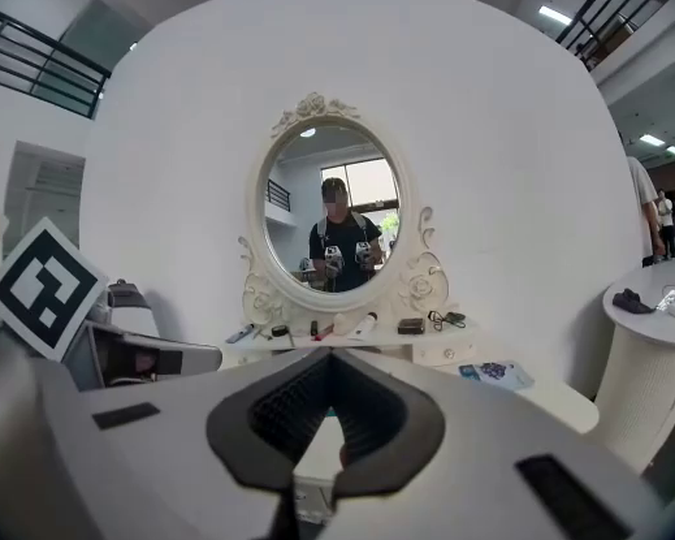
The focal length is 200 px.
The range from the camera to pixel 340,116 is 51.2 centimeters.
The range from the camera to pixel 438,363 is 43.6 centimeters.
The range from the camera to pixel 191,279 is 66.3 centimeters.
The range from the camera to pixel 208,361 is 14.9 centimeters.
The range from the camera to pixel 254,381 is 7.0 centimeters.
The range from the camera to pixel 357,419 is 8.4 centimeters.
